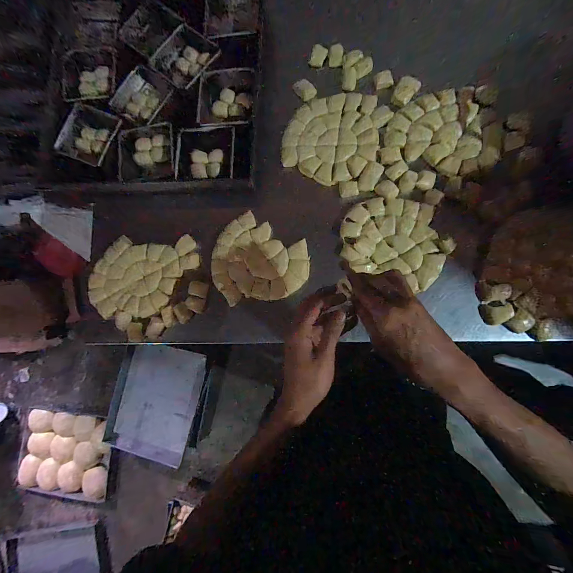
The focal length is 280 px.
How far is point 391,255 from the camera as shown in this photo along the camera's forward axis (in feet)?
1.686

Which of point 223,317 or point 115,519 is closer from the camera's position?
point 223,317

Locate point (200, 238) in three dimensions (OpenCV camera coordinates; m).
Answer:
(-0.173, -0.097, 0.561)

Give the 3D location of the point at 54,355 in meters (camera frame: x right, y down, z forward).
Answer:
(-1.258, 0.372, 1.515)

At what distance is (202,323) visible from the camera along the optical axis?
1.830 feet

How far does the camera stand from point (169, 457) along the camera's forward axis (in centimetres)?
125.4

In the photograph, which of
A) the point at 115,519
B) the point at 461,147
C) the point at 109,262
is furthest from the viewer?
the point at 115,519

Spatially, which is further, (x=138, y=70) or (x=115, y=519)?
(x=115, y=519)

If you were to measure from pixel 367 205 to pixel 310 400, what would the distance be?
374 mm

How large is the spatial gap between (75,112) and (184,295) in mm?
458

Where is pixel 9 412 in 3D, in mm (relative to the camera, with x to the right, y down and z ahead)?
(-1457, 666, 1474)

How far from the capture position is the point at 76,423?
1.409 metres

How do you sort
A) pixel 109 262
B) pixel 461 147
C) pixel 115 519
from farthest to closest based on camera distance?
pixel 115 519
pixel 109 262
pixel 461 147

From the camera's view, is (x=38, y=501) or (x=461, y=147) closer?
(x=461, y=147)

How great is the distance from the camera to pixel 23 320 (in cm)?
142.6

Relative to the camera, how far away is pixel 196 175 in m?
0.566

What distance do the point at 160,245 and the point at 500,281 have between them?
63.5 centimetres

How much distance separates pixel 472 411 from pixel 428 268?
278 millimetres

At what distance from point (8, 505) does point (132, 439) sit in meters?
0.857

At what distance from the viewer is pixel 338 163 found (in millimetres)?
542

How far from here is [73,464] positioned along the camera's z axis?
1408 mm

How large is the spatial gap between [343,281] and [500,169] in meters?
0.382

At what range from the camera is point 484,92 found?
0.512m
